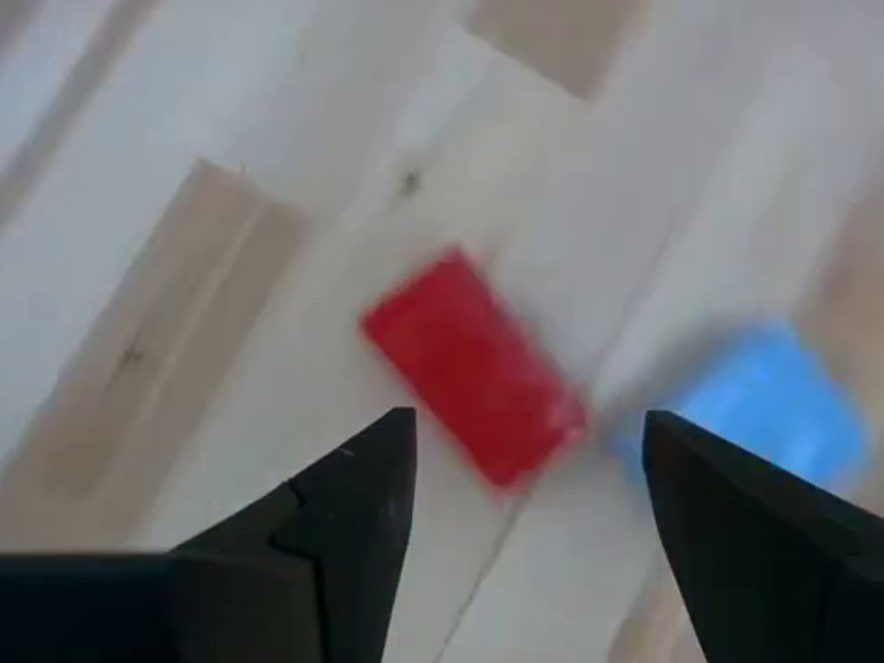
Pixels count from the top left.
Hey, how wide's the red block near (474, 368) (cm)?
The red block near (474, 368): about 3.4 centimeters.
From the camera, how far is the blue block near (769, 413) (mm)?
156 millimeters from the camera.
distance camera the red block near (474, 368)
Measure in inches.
It's about 6.4 inches away.
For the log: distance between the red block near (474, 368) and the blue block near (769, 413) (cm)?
I'd say 7.8 centimeters.
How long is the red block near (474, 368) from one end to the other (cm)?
It measures roughly 6.2 centimeters.
